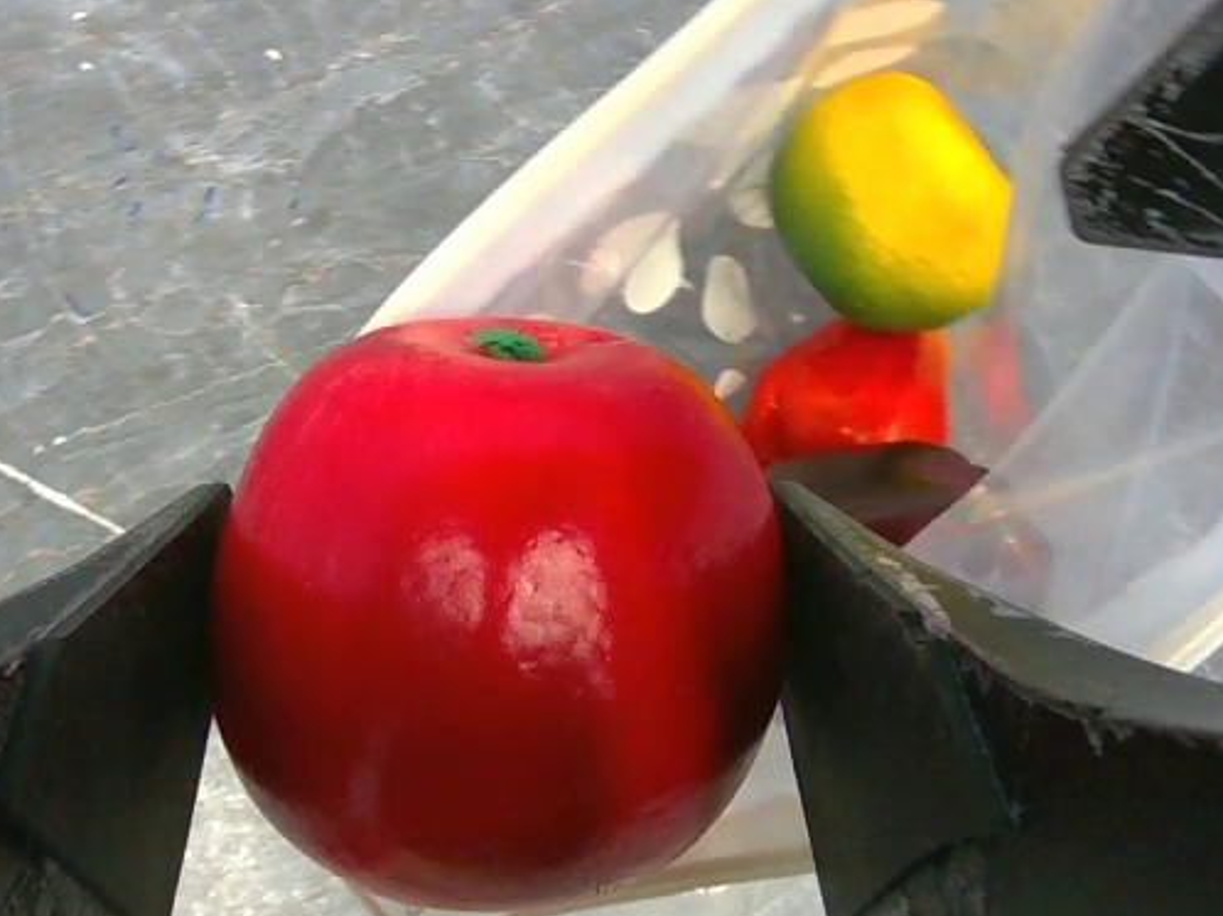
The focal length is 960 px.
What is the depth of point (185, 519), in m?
0.129
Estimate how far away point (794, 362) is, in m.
0.293
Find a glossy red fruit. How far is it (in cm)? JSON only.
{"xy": [502, 570], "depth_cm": 10.0}
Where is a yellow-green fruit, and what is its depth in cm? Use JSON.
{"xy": [887, 190], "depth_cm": 25.6}
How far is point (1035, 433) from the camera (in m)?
0.337
